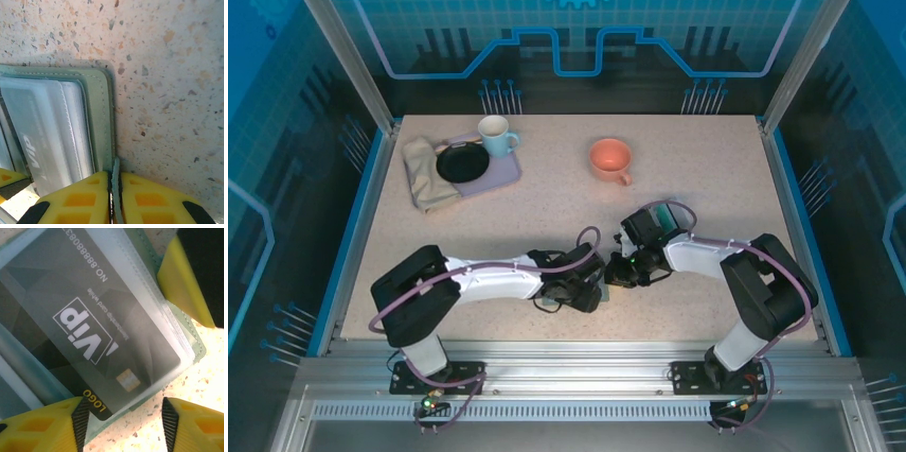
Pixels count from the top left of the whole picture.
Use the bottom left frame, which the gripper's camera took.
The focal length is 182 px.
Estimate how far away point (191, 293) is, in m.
0.065
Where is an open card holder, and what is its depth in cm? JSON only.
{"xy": [185, 333], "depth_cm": 10.1}
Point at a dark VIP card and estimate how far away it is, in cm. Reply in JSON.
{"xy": [76, 321], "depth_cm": 8.3}
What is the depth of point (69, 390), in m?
0.087
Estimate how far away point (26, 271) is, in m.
0.077
